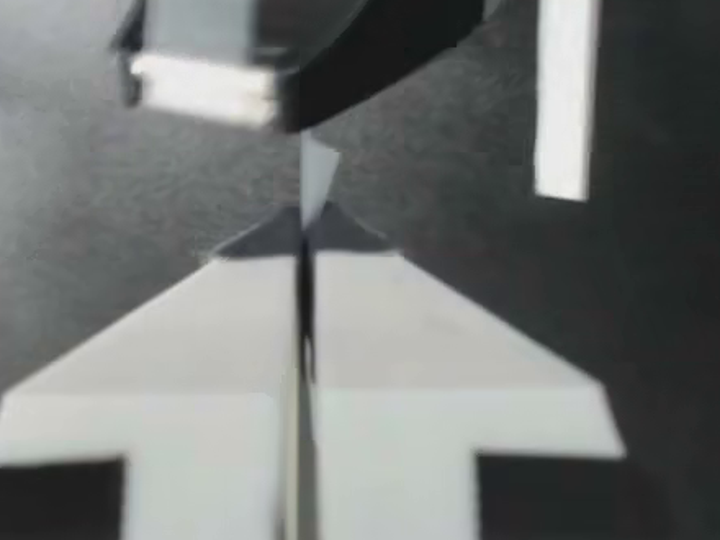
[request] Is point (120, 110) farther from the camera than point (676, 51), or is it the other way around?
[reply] point (120, 110)
